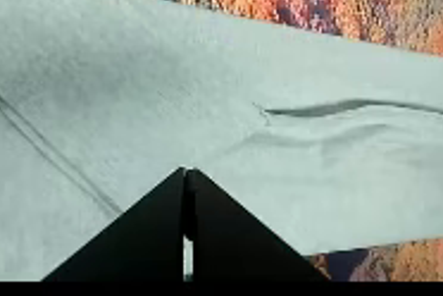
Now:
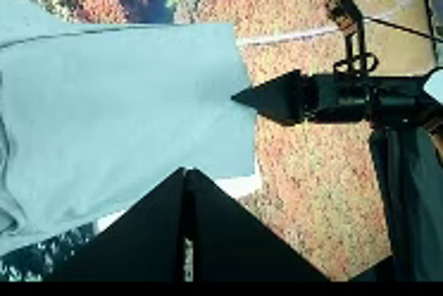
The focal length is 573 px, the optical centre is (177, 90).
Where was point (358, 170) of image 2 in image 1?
out of view
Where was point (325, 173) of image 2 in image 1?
out of view
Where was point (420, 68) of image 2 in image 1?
out of view
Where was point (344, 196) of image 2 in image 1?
out of view
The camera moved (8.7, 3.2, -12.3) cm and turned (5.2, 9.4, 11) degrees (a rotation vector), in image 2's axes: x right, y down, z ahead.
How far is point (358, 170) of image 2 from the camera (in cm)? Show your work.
In image 1: out of view, so can't triangulate
Depth by eye ≈ 87.7 cm
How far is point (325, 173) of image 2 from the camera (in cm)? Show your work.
In image 1: out of view, so can't triangulate
Depth by eye ≈ 81.9 cm
